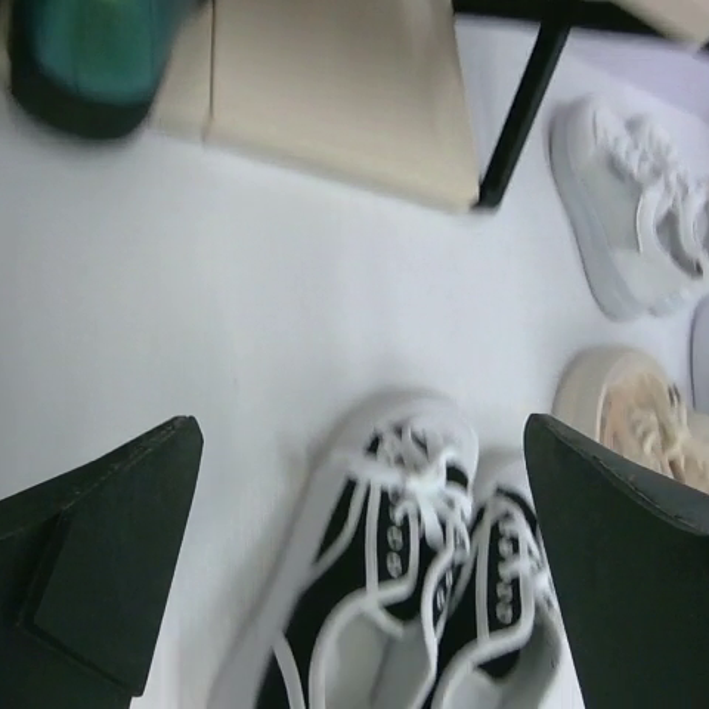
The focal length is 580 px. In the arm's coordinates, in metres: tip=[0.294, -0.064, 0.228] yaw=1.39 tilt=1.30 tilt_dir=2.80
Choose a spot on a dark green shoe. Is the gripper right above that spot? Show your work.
Dark green shoe: pixel (87, 58)
Going straight down, the gripper lands at: (173, 513)
Error right in the picture ≈ -0.088 m
Error up in the picture ≈ 0.194 m
Picture right, in the arm's axes = (cos(yaw), sin(yaw)) = (cos(1.39), sin(1.39)) = (0.180, 0.984)
Picture up, in the arm's axes = (-sin(yaw), cos(yaw)) = (-0.984, 0.180)
Move = error right × picture right + error up × picture up = -0.088 × (0.180, 0.984) + 0.194 × (-0.984, 0.180) = (-0.207, -0.052) m
Target = tip + move = (0.294, -0.064) + (-0.207, -0.052) = (0.087, -0.116) m
Distance to move = √((-0.207)² + (-0.052)²) = 0.213 m
Lined up (within 0.02 m)? 0.213 ≥ 0.02, so no
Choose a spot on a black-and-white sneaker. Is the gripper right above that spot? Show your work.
Black-and-white sneaker: pixel (343, 634)
Going straight down, the gripper lands at: (173, 513)
Error right in the picture ≈ 0.073 m
Error up in the picture ≈ -0.059 m
Picture right, in the arm's axes = (cos(yaw), sin(yaw)) = (cos(1.39), sin(1.39)) = (0.180, 0.984)
Picture up, in the arm's axes = (-sin(yaw), cos(yaw)) = (-0.984, 0.180)
Move = error right × picture right + error up × picture up = 0.073 × (0.180, 0.984) + (-0.059) × (-0.984, 0.180) = (0.071, 0.061) m
Target = tip + move = (0.294, -0.064) + (0.071, 0.061) = (0.365, -0.003) m
Distance to move = √(0.071² + 0.061²) = 0.094 m
Lined up (within 0.02 m)? 0.094 ≥ 0.02, so no
